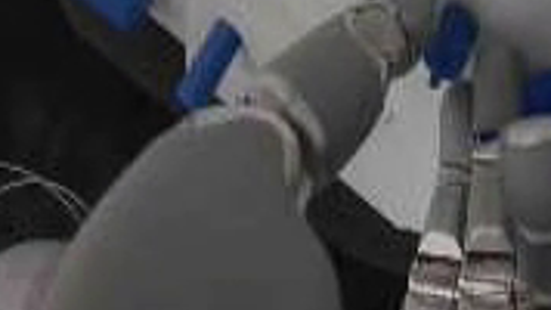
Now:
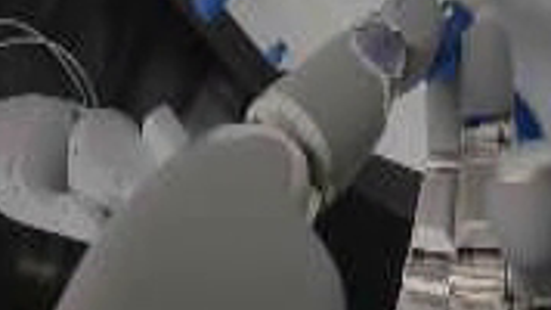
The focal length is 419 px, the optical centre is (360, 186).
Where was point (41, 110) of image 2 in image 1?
[41, 256]
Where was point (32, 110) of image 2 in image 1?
[31, 258]
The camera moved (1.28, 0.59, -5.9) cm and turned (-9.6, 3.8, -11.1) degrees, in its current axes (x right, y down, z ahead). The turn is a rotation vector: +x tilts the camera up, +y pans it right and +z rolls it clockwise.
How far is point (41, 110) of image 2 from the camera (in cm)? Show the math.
Same point in image 1: (41, 256)
Lens distortion: too large to triangulate
Estimated depth: about 36.1 cm
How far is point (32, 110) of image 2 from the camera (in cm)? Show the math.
Same point in image 1: (31, 258)
Lens distortion: too large to triangulate
Estimated depth: about 35.6 cm
